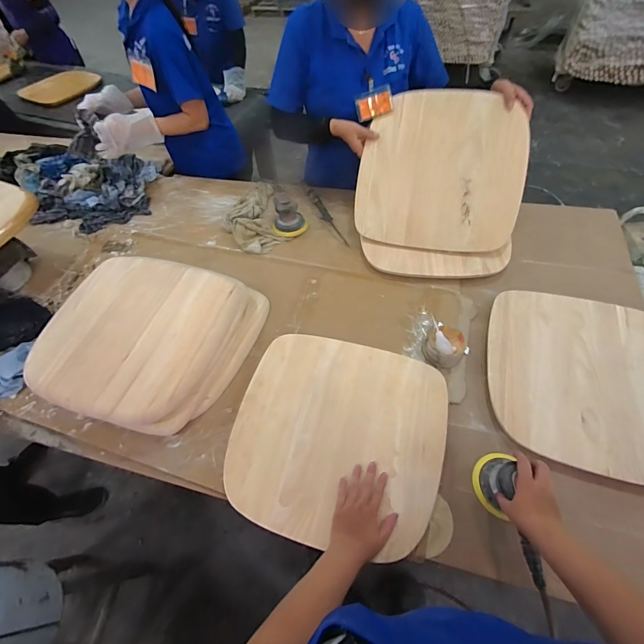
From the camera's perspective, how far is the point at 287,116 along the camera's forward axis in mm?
1089

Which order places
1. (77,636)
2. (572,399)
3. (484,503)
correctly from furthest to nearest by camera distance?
(77,636), (572,399), (484,503)

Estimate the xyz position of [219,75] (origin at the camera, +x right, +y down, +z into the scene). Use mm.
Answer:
(-579, -1388, 1889)

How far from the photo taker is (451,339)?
812mm

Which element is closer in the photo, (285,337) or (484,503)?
(484,503)

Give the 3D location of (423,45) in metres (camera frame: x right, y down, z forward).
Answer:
(0.296, -0.809, 0.984)

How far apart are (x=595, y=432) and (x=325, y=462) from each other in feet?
1.797

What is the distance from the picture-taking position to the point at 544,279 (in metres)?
0.966

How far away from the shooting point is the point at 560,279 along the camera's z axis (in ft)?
3.142

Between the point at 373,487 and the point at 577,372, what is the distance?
0.526 meters

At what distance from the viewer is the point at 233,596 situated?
125.8 cm

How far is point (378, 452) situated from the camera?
69.2 cm

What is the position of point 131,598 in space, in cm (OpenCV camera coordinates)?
(-73.5, 106.4, 129.4)

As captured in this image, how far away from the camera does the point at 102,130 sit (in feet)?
3.549

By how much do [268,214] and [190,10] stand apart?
1360mm

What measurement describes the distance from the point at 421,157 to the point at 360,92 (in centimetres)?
27.0

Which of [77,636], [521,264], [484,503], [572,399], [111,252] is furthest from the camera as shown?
[77,636]

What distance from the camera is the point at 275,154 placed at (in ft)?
8.059

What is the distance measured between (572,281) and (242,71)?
1.925 metres

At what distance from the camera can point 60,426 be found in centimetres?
80.5

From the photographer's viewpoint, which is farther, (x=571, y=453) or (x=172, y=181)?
(x=172, y=181)

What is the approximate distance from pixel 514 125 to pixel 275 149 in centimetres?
192.1

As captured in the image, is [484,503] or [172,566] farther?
[172,566]
